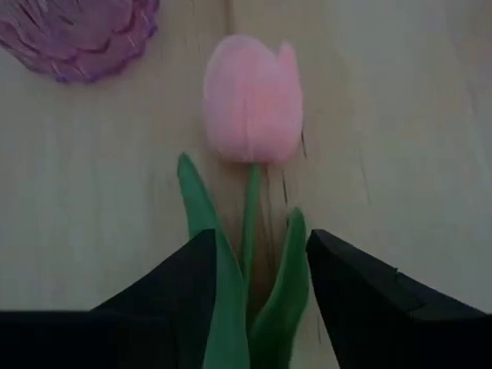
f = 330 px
### If paper is unrolled rightward across the image from beyond both, which of the green leaf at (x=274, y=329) or the pink-purple vase vanishes under it first?
1) the pink-purple vase 2) the green leaf
1

### Rotate this image 180 degrees: would the green leaf then appear higher than the pink-purple vase?
1) yes 2) no
1

### Tap the green leaf on its right side, camera view. Does the green leaf end up closer or farther, relative to the pink-purple vase?
1) farther 2) closer
2

